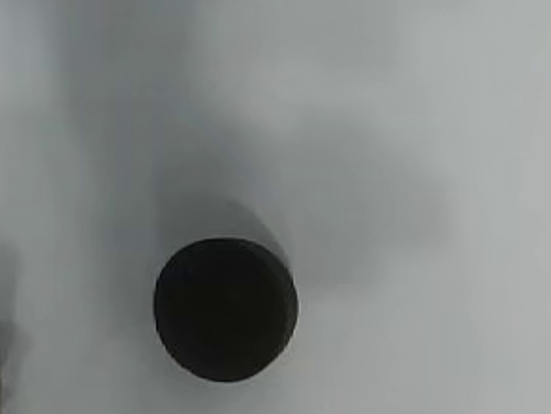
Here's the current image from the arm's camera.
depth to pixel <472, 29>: 31.7cm.
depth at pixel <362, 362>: 33.3cm.
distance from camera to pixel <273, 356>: 31.9cm.
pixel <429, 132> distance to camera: 32.3cm.
